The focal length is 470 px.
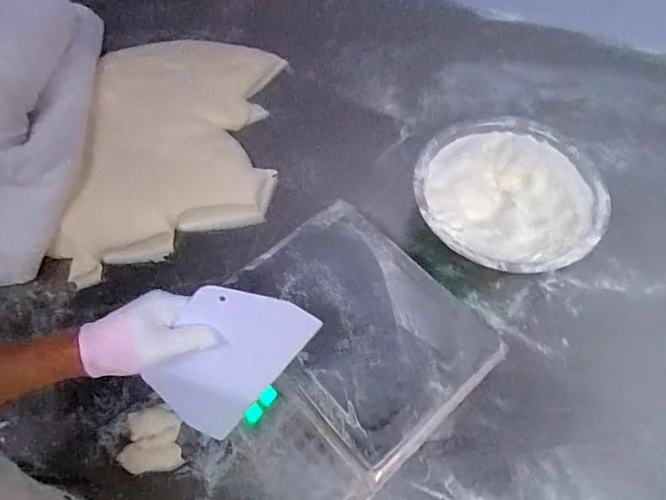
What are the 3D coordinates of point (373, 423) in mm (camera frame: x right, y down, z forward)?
(46, 198, 531)

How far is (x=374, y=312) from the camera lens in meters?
0.60

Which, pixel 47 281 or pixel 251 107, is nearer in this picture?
pixel 47 281

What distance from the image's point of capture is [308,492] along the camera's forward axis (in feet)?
1.84

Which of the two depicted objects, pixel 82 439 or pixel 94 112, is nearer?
pixel 82 439

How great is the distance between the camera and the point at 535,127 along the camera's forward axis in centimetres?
77.3

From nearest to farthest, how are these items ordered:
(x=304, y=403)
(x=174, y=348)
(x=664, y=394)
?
1. (x=174, y=348)
2. (x=304, y=403)
3. (x=664, y=394)

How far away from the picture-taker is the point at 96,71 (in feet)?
3.12

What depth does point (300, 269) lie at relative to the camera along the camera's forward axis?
64.0cm

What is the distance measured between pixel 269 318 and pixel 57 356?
0.21 meters

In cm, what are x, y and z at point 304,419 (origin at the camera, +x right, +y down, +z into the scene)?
(-3.4, 20.5, 56.6)

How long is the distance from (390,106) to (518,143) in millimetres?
278

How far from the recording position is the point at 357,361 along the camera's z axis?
574 mm

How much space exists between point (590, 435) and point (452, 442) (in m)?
0.18

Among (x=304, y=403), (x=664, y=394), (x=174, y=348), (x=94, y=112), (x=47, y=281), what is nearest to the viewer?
(x=174, y=348)

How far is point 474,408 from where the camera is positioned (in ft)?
2.10

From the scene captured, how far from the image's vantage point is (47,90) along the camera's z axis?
86.0 cm

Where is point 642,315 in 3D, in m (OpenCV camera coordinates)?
(0.467, 0.099, 0.704)

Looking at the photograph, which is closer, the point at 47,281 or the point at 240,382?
the point at 240,382

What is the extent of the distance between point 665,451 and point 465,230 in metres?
0.39

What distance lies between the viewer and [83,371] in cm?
45.9

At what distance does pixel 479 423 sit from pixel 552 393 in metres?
0.12

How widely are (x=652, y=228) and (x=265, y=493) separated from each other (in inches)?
29.03
